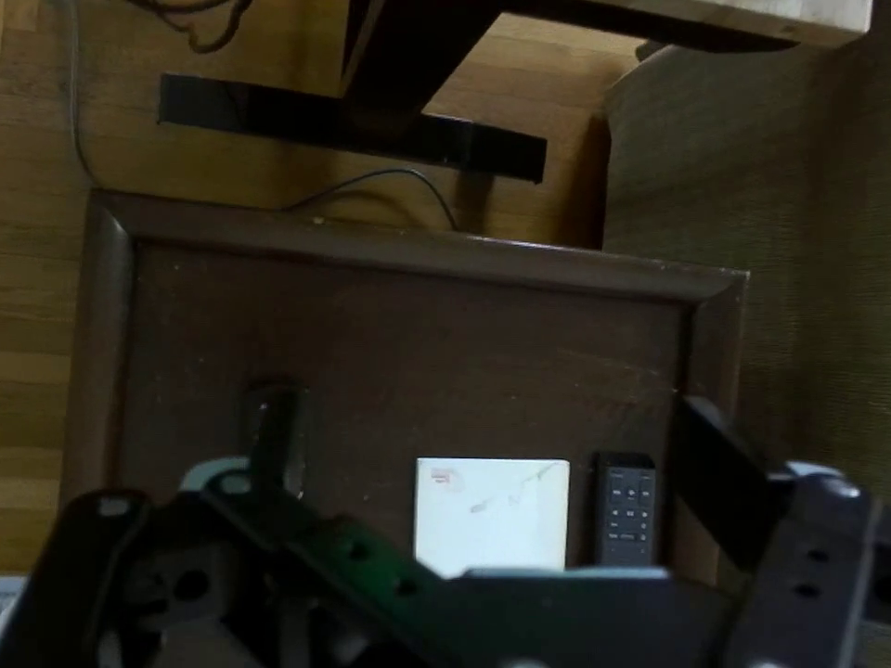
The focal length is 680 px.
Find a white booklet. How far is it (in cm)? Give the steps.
Pixel: (490, 504)
Opposite edges: (416, 517), (566, 520)
Span in pixels = sqrt((566 - 416)^2 + (520 - 517)^2) = 150 px
True span ≈ 12.2 cm
Depth = focal length * true span / span in pixels = 680 * 12.2 / 150 = 55.3 cm
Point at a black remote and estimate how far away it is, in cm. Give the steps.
Pixel: (626, 474)
Opposite edges: (595, 508), (654, 510)
Span in pixels = sqrt((654 - 595)^2 + (510 - 508)^2) = 59 px
True span ≈ 4.7 cm
Depth = focal length * true span / span in pixels = 680 * 4.7 / 59 = 54.2 cm
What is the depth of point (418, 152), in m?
1.107
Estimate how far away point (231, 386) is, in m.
0.515
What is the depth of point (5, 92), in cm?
113.6
